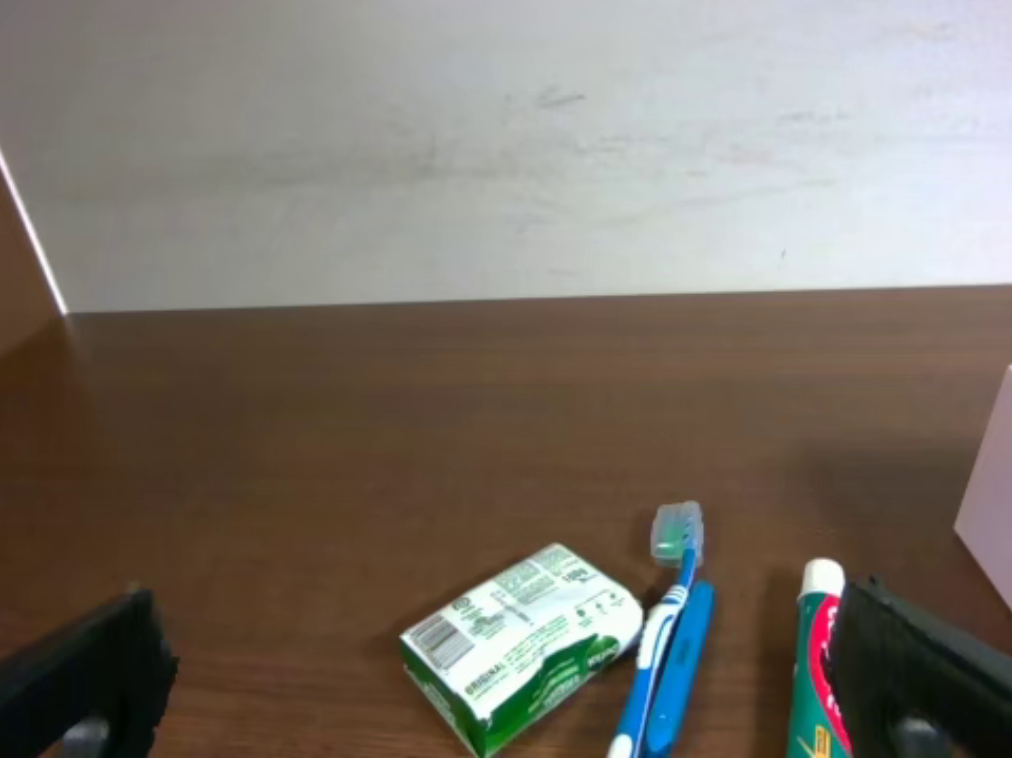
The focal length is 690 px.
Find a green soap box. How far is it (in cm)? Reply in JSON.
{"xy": [520, 645], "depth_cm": 25.8}
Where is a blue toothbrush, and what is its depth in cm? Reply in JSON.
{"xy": [666, 630], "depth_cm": 27.8}
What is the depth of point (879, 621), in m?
0.083
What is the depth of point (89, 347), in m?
0.632
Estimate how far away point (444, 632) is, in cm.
26.6
